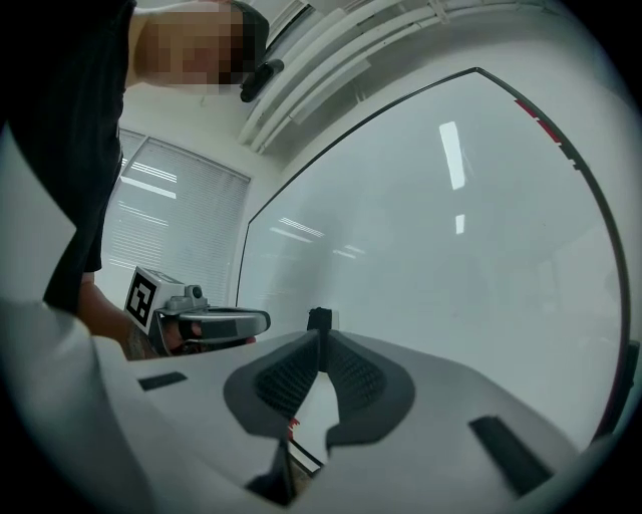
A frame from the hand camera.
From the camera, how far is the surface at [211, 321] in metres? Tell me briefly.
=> Around 0.134 m.
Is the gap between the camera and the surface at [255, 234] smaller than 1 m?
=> yes
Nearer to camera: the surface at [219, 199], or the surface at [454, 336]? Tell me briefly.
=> The surface at [454, 336], I think.
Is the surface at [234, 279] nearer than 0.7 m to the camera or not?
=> no
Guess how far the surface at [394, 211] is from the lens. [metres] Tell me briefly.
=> Somewhere near 0.243 m.
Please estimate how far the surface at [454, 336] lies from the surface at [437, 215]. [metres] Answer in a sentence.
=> It's about 0.171 m.
